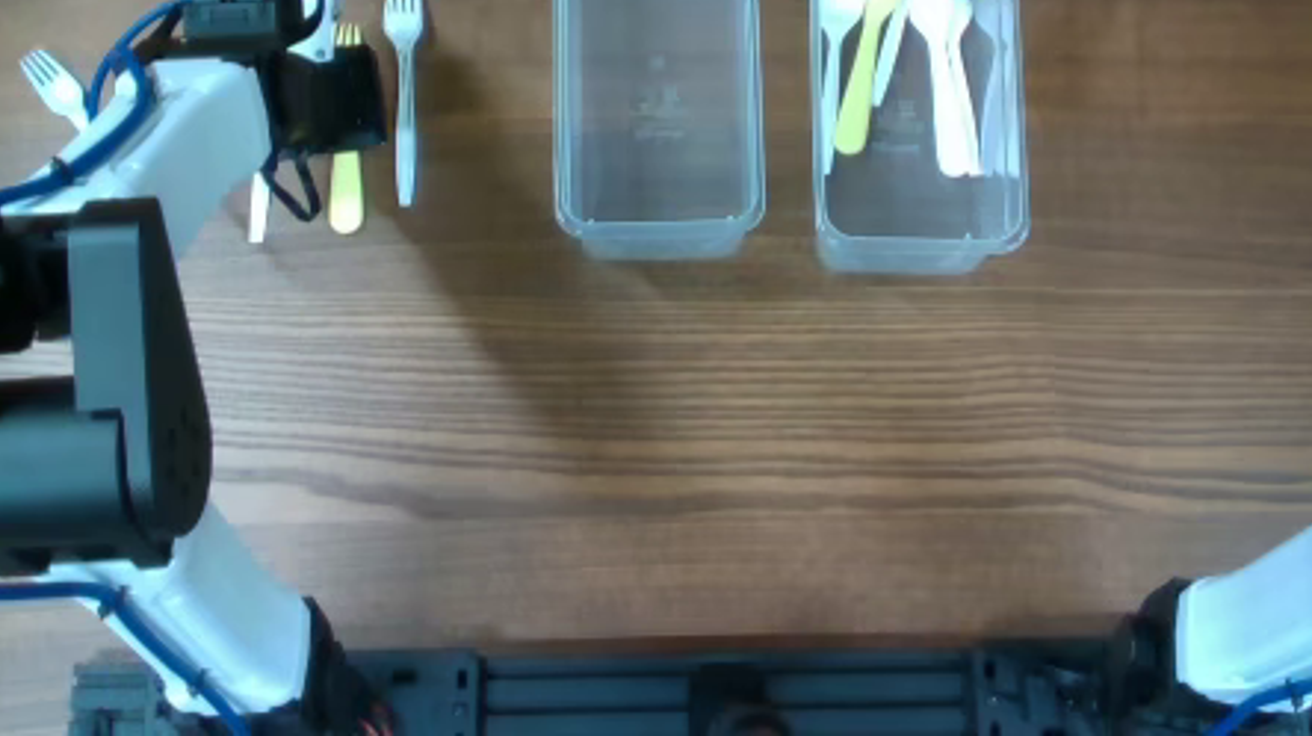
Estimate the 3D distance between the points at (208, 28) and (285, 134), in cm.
8.0
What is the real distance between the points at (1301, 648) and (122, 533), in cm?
48.3
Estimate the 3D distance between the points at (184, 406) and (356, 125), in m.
0.38
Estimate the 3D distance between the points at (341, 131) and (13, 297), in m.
0.36
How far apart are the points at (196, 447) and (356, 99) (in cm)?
38.1
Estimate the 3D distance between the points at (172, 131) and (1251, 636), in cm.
53.0
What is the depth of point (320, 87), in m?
0.81
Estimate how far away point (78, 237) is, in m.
0.47
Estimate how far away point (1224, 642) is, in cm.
64.0
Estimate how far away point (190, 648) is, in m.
0.59
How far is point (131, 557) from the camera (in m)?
0.50
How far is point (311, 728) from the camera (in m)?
0.68
